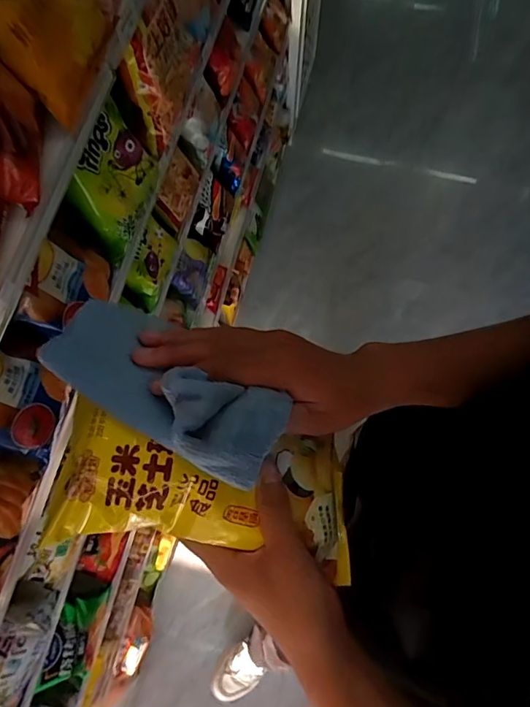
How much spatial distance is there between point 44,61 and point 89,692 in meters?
1.06

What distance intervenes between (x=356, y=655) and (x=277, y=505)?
0.13m

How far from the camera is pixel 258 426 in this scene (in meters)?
0.29

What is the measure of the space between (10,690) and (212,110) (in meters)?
1.02

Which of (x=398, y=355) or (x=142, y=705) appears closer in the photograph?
(x=398, y=355)

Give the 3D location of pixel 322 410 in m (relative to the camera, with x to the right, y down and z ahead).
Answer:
(0.040, 0.039, 0.328)

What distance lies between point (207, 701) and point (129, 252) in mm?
1298

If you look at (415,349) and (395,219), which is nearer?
(415,349)

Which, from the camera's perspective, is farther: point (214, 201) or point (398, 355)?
point (214, 201)

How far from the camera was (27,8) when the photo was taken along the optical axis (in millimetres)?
412

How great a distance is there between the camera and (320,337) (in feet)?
5.45

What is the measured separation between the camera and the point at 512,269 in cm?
172.5

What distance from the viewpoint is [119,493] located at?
29.0 centimetres

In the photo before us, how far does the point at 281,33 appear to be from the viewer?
1307mm

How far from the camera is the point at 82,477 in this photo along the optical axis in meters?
0.28

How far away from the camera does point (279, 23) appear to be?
4.263 feet

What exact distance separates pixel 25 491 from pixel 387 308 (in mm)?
1369

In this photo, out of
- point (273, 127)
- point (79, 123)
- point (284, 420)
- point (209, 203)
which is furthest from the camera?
point (273, 127)

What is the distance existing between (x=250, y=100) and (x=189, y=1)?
1.717 ft

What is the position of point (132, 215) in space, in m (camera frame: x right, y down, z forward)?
(-0.184, -0.192, 0.658)

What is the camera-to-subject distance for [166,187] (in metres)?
0.85

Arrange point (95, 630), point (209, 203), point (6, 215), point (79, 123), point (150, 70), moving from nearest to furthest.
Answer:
point (6, 215)
point (79, 123)
point (150, 70)
point (95, 630)
point (209, 203)

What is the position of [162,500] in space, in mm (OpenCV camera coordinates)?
(-65, 93, 299)
